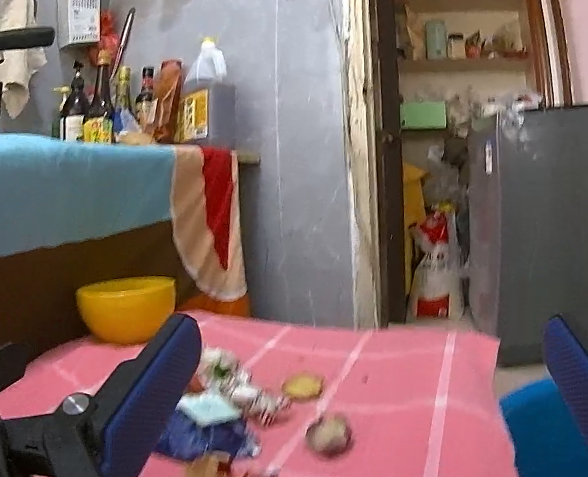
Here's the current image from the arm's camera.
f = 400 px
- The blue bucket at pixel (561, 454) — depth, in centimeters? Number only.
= 39.5
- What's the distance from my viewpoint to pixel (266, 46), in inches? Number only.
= 32.9
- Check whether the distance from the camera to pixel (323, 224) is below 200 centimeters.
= yes
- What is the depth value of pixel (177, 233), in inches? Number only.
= 25.1
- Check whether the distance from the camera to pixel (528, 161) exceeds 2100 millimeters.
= no
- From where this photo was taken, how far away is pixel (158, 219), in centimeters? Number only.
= 59.1
